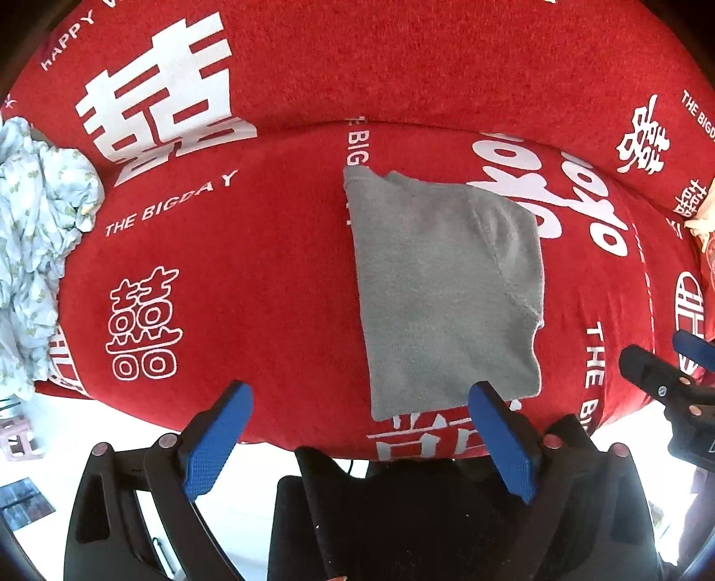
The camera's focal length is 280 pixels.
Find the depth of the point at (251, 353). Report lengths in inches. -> 13.8 in
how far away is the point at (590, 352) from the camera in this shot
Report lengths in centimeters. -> 31.5 cm
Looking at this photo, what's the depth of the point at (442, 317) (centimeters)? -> 28.6 cm
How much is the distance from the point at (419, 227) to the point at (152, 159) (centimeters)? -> 55.9 cm
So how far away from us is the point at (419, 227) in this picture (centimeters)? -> 30.3 cm
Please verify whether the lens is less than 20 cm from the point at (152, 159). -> nope
